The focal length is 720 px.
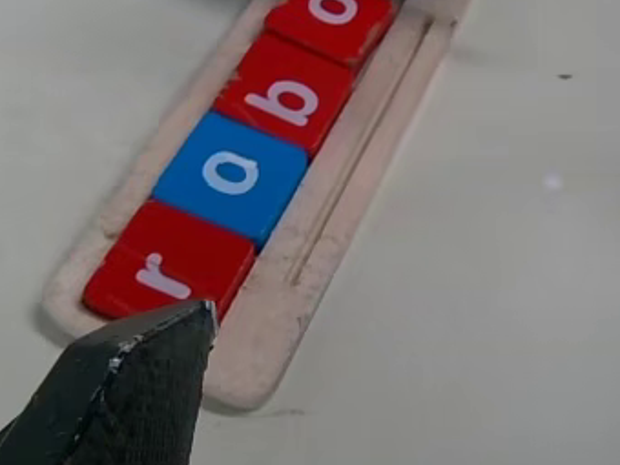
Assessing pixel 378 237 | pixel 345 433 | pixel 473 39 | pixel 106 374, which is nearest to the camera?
pixel 106 374

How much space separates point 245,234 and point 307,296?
2.2 centimetres

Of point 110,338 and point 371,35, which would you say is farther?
point 371,35

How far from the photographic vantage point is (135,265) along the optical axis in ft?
0.577

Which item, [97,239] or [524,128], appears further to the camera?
[524,128]

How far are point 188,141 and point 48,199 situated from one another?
37mm

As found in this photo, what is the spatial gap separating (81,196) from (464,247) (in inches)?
3.90

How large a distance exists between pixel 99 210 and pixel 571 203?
5.00 inches

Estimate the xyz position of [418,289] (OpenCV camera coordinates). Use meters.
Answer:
(0.028, 0.015, 0.183)

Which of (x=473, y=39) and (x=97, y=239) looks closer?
(x=97, y=239)

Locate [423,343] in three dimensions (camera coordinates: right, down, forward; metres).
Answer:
(0.028, 0.028, 0.175)

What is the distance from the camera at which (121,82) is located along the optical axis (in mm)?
207

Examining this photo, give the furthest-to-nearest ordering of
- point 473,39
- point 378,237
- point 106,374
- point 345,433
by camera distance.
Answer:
point 473,39
point 378,237
point 345,433
point 106,374

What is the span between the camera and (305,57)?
210mm

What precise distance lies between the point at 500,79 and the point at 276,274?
0.318 feet

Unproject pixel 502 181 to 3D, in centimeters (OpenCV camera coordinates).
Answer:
(5.5, -1.5, 20.2)

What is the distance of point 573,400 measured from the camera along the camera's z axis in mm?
169

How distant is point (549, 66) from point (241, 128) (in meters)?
0.101

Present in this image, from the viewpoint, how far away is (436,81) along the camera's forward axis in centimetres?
21.8

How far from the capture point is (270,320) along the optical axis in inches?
6.88

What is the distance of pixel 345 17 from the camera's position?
0.716ft

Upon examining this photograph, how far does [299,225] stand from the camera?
0.617 ft

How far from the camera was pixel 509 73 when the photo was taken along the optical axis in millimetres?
222
